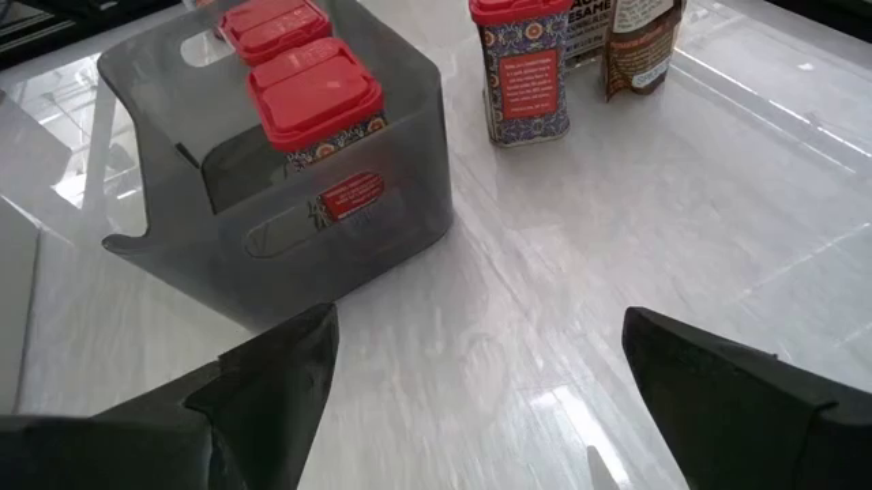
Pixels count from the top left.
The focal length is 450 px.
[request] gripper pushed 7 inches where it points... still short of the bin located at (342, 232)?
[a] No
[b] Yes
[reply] a
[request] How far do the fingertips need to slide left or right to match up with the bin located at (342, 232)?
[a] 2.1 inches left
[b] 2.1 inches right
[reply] a
